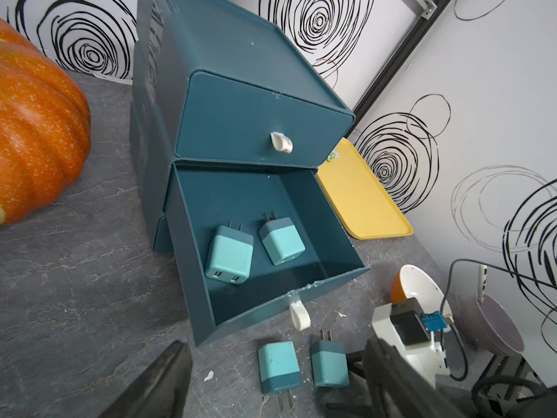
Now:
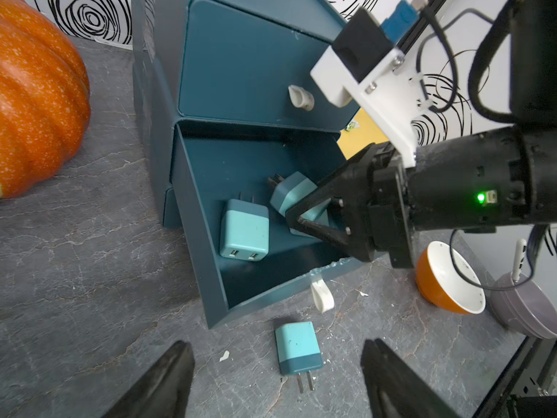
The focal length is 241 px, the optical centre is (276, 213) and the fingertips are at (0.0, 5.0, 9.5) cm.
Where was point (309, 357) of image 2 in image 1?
[289, 375]
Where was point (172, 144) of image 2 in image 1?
[168, 179]
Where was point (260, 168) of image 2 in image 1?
[245, 198]
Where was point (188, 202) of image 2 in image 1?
[179, 230]
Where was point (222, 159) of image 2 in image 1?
[212, 189]
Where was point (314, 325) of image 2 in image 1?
[294, 345]
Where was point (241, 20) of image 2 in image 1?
[232, 87]
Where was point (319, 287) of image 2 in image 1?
[297, 307]
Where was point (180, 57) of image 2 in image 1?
[180, 112]
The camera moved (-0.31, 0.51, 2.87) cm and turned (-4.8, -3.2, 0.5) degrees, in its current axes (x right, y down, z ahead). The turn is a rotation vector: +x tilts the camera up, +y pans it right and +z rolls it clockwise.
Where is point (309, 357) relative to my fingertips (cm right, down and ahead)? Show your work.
In image 1: (289, 375)
Lens distortion: small
With the camera's turn undone = (289, 375) rotated by (4.8, 3.2, -0.5) degrees = (303, 348)
Parallax in y = 348 − 357 = -9 px, too small to triangulate
Depth by eye ≈ 25.1 cm
Right of the camera ≈ 3.4 cm
Down from the camera ≈ 14.0 cm
Offset = (right, down, depth) − fingertips = (3.4, 14.0, 25.1) − (0.0, 5.0, 9.5) = (3.4, 9.0, 15.6) cm
If I closed now, would that point be between the fingertips? no
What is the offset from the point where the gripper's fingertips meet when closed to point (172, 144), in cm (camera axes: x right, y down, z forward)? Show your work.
In image 1: (168, 179)
Lens distortion: small, but non-square pixels can throw off triangulation
Depth by eye ≈ 19.6 cm
Right of the camera ≈ -8.5 cm
Down from the camera ≈ -5.3 cm
Offset = (right, down, depth) − fingertips = (-8.5, -5.3, 19.6) − (0.0, 5.0, 9.5) = (-8.5, -10.3, 10.1) cm
If I closed now, would that point be between the fingertips? no
